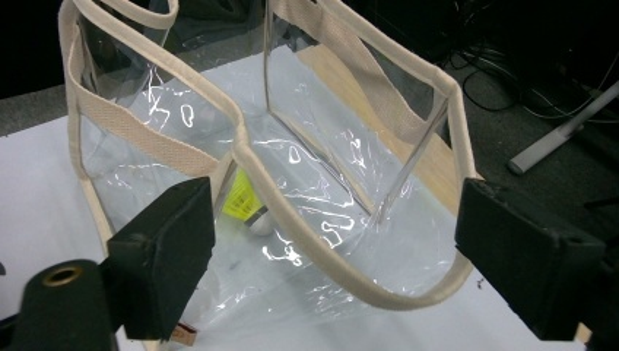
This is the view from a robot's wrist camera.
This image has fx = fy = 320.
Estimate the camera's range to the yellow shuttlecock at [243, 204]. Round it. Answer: Approx. 31 centimetres
